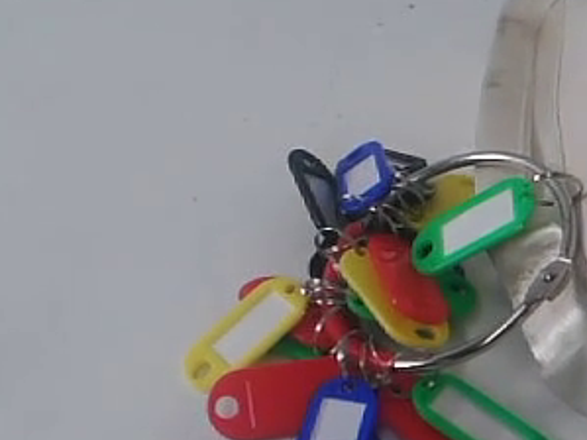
Query: distance from the spot at (425, 26) to the tags near (373, 323)? Answer in cm.
Result: 21.0 cm
Query: what is distance of the tags near (373, 323) to the camera
Answer in cm.
Result: 29.4 cm
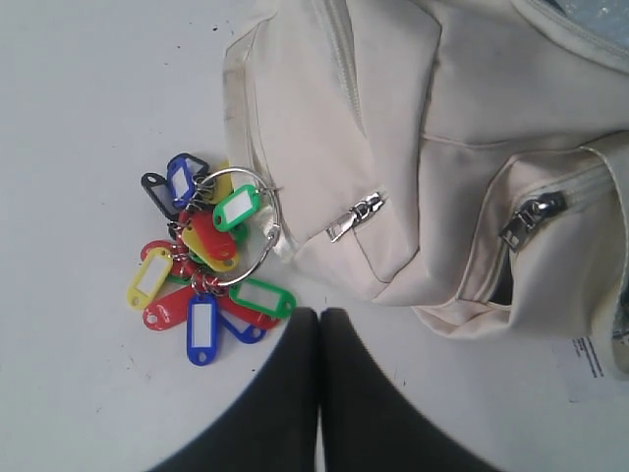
Query: distance from the small printed paper label near (589, 363) to the key tags near (201, 265)? Answer in cm.
Result: 26.2 cm
Query: what is distance of the key tags near (201, 265) to the camera
Answer in cm.
Result: 33.8 cm
